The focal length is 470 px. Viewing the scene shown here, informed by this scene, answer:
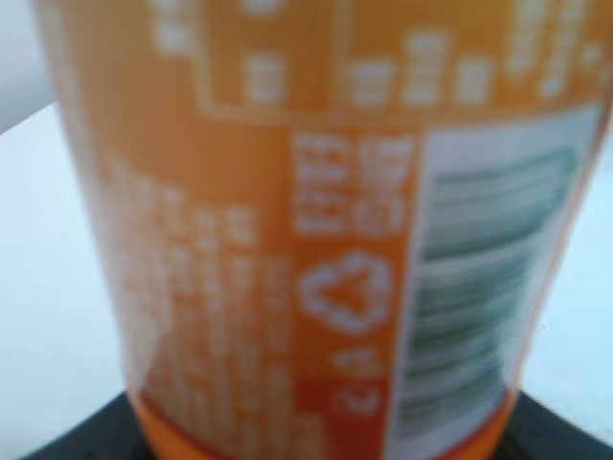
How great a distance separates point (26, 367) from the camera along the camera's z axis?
208 millimetres

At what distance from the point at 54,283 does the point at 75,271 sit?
0.01m

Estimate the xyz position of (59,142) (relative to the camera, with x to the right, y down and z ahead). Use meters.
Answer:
(-0.195, -0.057, 0.376)

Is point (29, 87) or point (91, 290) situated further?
point (29, 87)

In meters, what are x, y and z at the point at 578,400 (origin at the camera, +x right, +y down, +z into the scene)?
(0.111, 0.076, 0.195)

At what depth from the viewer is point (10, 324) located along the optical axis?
0.746ft

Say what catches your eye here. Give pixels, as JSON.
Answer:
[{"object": "smooth orange printed label", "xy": [316, 241]}]

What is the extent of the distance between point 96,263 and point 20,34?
10.86 inches

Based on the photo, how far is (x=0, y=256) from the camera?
266 mm

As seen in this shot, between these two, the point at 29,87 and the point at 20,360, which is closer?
the point at 20,360

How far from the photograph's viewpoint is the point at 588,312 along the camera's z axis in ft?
0.77

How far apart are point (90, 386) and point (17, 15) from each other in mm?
358

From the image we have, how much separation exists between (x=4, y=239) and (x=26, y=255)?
24mm

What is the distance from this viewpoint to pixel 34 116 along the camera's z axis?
16.17 inches

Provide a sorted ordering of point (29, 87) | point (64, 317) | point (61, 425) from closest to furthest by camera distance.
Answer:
point (61, 425) → point (64, 317) → point (29, 87)

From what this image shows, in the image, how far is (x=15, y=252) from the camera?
0.27m

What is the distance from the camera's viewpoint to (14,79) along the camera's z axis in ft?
1.39

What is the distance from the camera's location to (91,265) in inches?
10.31
